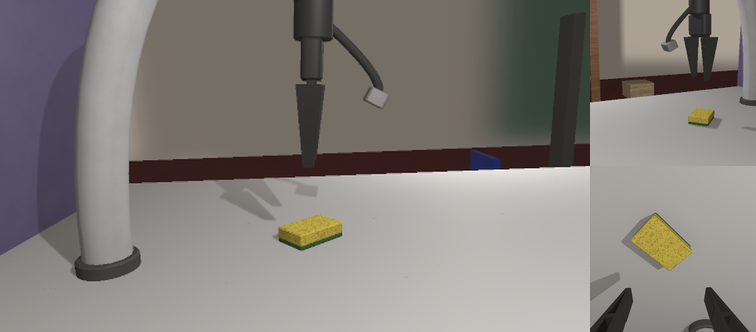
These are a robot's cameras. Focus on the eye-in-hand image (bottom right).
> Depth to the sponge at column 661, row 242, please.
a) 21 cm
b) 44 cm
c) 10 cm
a
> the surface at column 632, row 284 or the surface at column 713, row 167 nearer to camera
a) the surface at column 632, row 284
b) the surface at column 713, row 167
b
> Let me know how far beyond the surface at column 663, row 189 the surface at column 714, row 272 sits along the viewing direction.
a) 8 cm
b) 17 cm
a
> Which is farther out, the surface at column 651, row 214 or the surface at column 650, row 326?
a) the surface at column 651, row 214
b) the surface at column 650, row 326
b
